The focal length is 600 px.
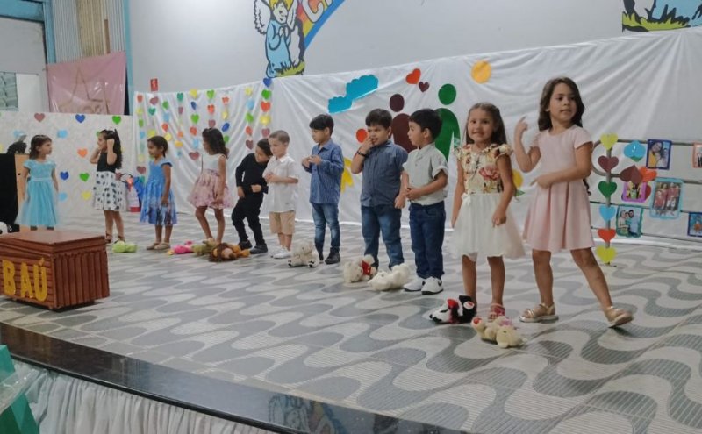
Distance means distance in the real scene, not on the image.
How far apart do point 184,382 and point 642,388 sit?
5.92 feet

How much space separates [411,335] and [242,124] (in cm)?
664

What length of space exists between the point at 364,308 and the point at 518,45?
4.34 meters

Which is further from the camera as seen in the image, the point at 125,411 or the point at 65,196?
the point at 65,196

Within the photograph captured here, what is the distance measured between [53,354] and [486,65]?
5.44 meters

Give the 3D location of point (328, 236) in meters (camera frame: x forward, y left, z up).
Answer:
(7.00, 0.26, -0.22)

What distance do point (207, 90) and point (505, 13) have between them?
493 cm

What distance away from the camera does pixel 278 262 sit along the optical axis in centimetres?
544

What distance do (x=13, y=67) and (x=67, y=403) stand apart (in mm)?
12701

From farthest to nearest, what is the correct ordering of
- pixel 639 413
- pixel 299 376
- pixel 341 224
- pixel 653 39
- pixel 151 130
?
1. pixel 151 130
2. pixel 341 224
3. pixel 653 39
4. pixel 299 376
5. pixel 639 413

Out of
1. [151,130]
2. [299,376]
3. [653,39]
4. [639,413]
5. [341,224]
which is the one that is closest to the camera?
[639,413]

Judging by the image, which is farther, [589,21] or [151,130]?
[151,130]

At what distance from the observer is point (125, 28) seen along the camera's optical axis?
1177cm

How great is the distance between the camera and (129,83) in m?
11.8

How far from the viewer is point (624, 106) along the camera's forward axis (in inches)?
231

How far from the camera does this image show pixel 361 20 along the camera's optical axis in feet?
27.2

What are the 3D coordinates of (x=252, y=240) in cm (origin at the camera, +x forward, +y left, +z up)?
(677, 111, -27)

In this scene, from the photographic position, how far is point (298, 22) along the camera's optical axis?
8.98 meters

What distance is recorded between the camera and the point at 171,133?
1034 centimetres

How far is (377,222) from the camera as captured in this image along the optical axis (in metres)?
4.71

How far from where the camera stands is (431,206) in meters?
3.97

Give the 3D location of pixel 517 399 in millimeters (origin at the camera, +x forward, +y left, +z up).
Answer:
(2340, -643, -706)

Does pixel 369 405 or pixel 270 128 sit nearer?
pixel 369 405
